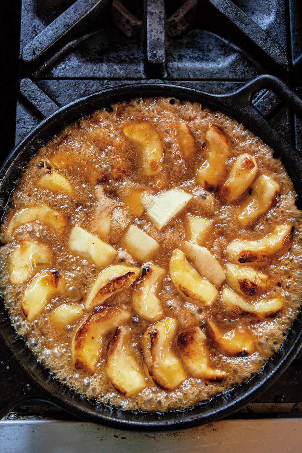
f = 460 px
the caramelized apple slice at column 162, row 354 to the browned apple wedge at column 95, row 335 straight line: 6.2 centimeters.
point-to-point distance the pale apple cube at column 91, row 247–the apple chunk at column 124, row 365: 11.1 centimeters.
viewer distance to the browned apple wedge at column 95, row 335: 41.3 centimeters.
the apple chunk at column 124, row 365 observed depth: 41.1 centimeters.
range to the pale apple cube at column 91, row 247: 43.0 centimeters.
viewer distance to the spot at column 217, row 258: 44.2 centimeters.
dist the spot at column 217, row 258 to the spot at column 38, row 165: 19.7 centimeters.
dist the spot at column 193, row 30 to the spot at column 285, row 339: 36.2 centimeters.
